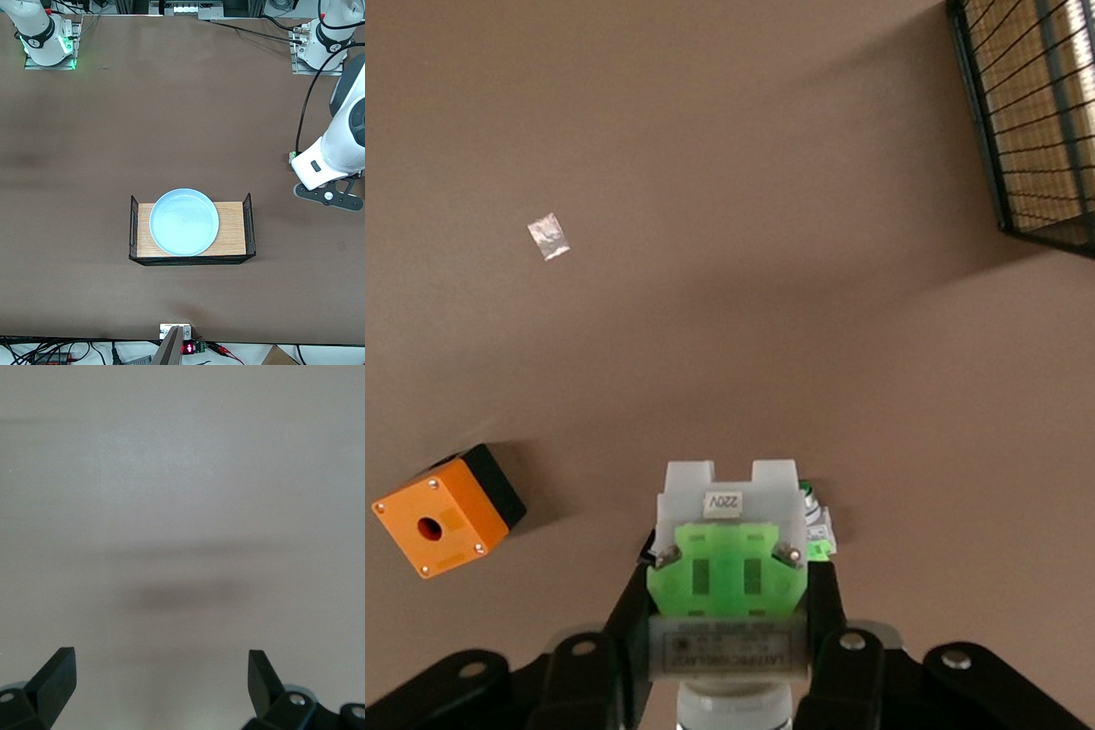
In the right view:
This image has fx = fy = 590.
Along the camera's viewing axis, the red button at pixel (726, 556) is 0.13 m out.
When the spot at (592, 601) and the spot at (544, 237) are compared by distance to the camera, the closer is the spot at (544, 237).
The spot at (782, 75) appears at a camera distance of 0.40 m.
The distance of the spot at (544, 237) from the spot at (528, 681) is about 0.40 m.
The spot at (800, 403) is at a depth of 0.47 m.
The z-distance from the camera to the spot at (589, 492) is 0.53 m.
